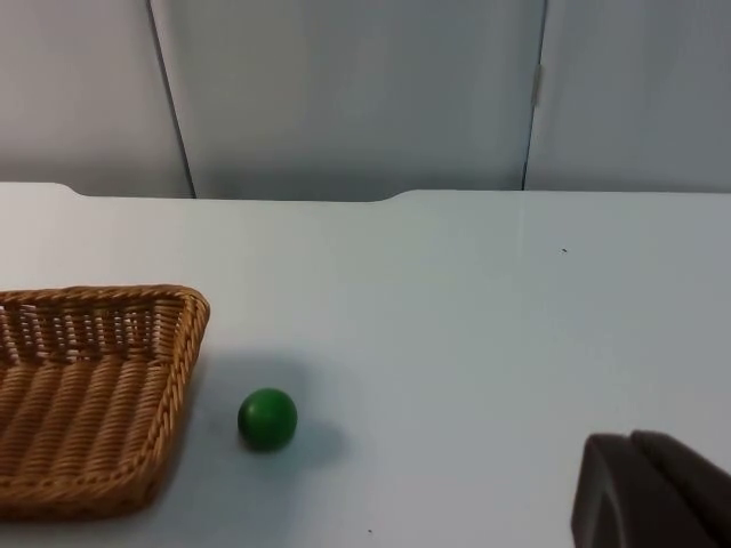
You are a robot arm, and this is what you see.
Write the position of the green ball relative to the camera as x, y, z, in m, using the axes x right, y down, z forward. (-0.069, 0.086, 0.501)
